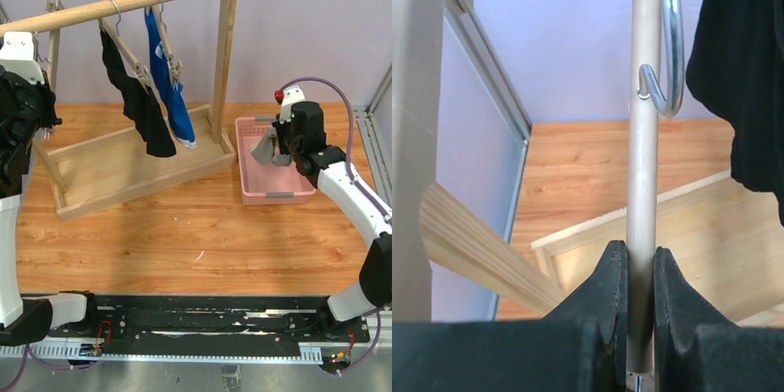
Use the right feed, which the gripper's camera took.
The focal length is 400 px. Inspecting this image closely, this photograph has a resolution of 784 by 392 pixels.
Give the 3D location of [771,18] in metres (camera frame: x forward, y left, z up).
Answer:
(0.266, -0.129, 0.126)

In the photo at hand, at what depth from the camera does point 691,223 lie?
24.96 inches

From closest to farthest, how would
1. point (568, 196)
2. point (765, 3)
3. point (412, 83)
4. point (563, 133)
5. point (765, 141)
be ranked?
1. point (412, 83)
2. point (765, 3)
3. point (765, 141)
4. point (568, 196)
5. point (563, 133)

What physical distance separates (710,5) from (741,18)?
0.131 ft

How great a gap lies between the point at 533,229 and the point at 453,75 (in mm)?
265

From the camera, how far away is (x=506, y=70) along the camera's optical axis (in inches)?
27.67

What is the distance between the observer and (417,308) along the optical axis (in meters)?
0.145

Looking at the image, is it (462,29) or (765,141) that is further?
(462,29)

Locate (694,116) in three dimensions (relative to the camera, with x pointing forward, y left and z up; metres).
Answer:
(0.741, -0.203, 0.150)

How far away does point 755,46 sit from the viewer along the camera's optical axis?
0.302 m

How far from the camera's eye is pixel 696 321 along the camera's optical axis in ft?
0.250

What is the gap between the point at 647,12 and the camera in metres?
0.133

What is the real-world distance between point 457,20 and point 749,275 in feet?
1.836

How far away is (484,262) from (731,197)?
0.471 m

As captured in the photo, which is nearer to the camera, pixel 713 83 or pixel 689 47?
pixel 713 83

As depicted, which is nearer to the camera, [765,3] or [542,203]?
[765,3]

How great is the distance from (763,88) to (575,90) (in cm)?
45.3

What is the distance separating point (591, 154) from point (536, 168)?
0.101m

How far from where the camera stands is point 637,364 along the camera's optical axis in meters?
0.120

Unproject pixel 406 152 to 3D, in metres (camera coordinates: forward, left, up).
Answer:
(0.163, 0.068, 0.016)

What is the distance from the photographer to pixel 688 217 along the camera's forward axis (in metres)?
0.640

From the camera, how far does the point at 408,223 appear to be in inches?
6.04

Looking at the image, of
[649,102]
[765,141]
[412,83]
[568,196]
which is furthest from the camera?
[568,196]
